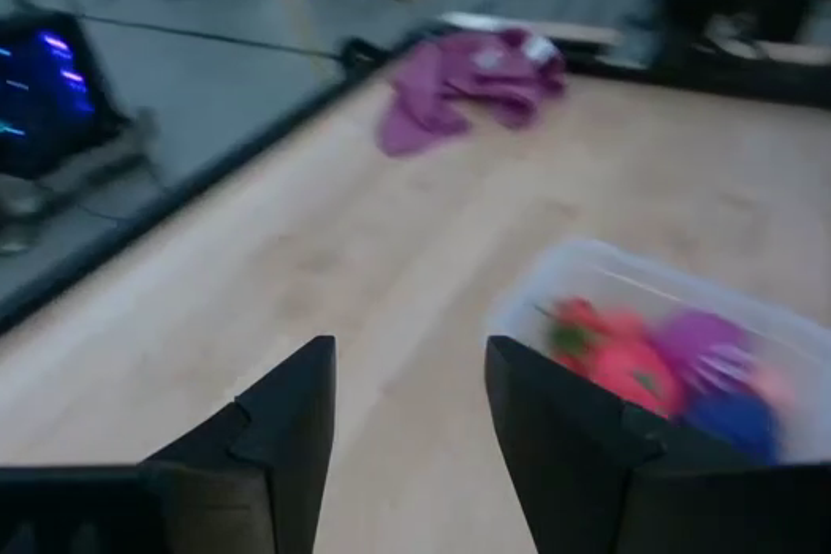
Exercise: find the lateral displacement from the fingertips to the larger red fruit @ [629, 371]. Give it in metres. right 0.131 m
Operator here: in the gripper camera, should I jog up or down to aim at the larger red fruit @ [629, 371]? down
